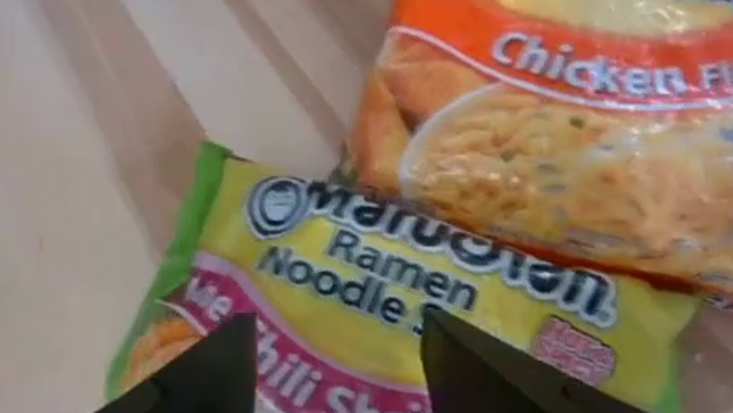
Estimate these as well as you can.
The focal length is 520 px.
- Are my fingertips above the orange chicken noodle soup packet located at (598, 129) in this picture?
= no
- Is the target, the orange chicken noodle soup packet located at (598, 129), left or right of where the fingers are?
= right
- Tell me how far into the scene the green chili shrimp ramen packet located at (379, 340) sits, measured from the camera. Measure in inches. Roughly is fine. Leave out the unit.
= 5
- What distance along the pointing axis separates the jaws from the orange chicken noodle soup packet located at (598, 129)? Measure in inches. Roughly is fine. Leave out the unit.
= 1
